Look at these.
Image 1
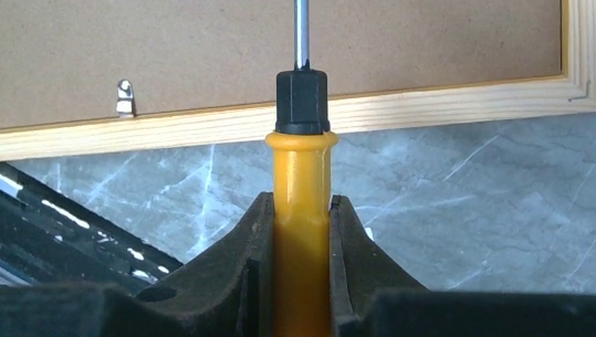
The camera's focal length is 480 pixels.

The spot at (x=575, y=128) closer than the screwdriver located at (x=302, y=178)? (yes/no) No.
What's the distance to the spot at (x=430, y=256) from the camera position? 235mm.
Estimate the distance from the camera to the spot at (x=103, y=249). 289mm.
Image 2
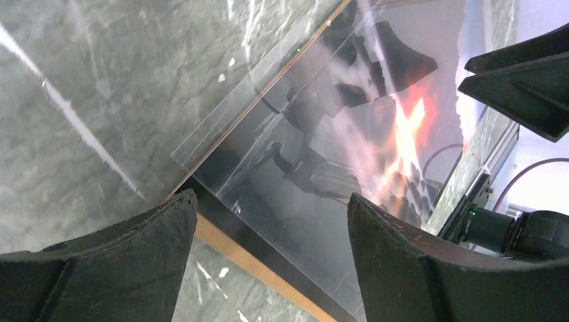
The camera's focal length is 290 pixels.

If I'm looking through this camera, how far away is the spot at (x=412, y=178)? 327mm.
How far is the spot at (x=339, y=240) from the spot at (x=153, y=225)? 193mm.
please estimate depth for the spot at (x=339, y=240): 260mm.
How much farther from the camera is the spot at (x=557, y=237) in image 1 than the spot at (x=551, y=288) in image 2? 175mm.
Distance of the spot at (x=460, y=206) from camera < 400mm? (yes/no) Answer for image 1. Yes.
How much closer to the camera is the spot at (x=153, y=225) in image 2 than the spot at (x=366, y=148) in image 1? 124mm.
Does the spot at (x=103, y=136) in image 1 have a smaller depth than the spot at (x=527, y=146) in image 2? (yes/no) Yes.
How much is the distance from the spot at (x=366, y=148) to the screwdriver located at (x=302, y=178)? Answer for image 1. 107mm.
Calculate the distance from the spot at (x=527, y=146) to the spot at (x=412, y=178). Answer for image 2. 508mm.
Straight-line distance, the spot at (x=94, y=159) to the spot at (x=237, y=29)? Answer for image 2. 97mm.
